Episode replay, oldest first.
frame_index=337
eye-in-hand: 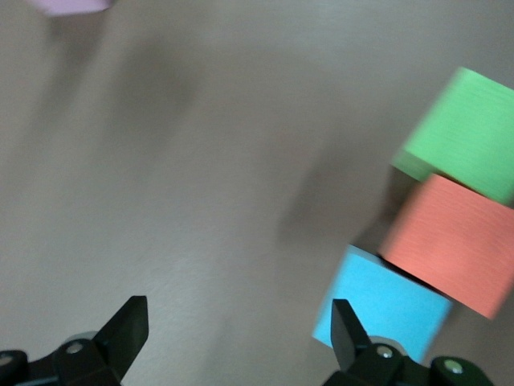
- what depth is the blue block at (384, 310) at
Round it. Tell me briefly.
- Around 7 inches.
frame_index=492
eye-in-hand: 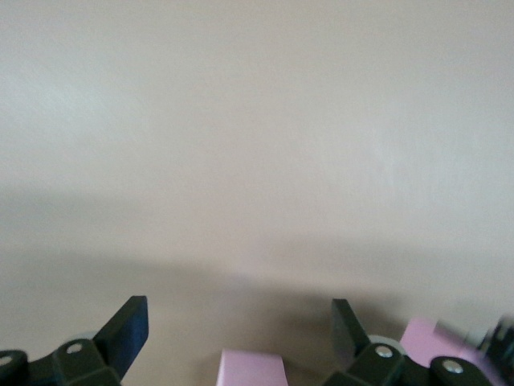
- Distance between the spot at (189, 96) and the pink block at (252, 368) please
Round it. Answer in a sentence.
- They're about 10 inches apart.
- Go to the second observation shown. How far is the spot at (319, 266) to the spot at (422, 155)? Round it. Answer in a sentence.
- My estimate is 6 inches.
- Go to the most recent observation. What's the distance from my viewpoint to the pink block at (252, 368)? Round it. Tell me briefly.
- Approximately 11 inches.
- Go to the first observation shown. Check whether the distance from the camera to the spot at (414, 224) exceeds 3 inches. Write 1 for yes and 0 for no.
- 1
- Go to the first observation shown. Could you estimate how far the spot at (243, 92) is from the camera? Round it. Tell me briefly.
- Depth: 10 inches.
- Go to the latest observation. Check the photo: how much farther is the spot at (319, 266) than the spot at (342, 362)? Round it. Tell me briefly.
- Roughly 7 inches farther from the camera.
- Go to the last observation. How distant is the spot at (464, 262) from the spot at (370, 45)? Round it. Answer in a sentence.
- That's roughly 10 inches.
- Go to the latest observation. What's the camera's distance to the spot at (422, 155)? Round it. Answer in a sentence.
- The depth is 12 inches.
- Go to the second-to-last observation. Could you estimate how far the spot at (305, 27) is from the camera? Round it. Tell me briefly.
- Looks like 10 inches.
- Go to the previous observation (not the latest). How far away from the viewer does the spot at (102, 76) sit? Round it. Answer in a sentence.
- The camera is 11 inches from the spot at (102, 76).
